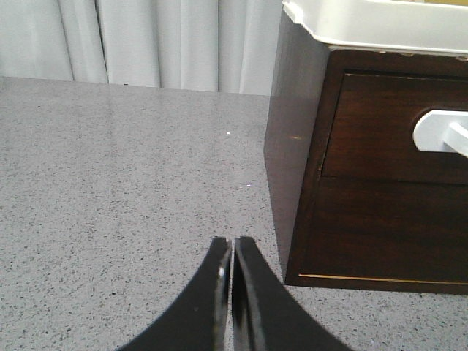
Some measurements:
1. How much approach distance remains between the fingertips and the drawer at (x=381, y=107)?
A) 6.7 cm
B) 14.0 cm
B
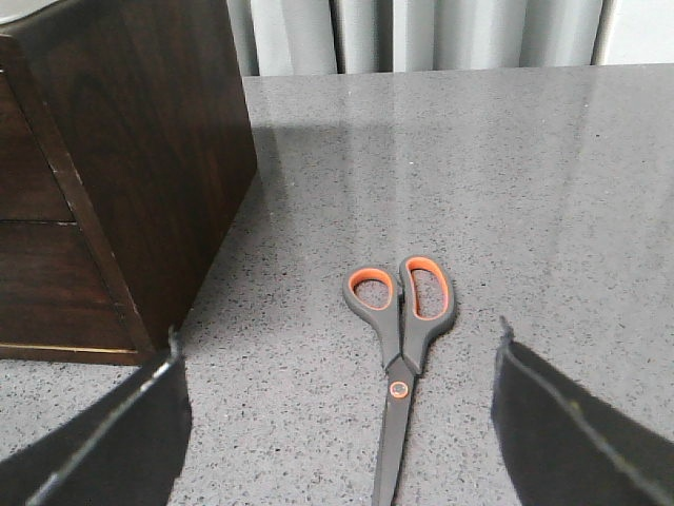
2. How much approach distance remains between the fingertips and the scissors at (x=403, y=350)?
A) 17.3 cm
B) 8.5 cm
A
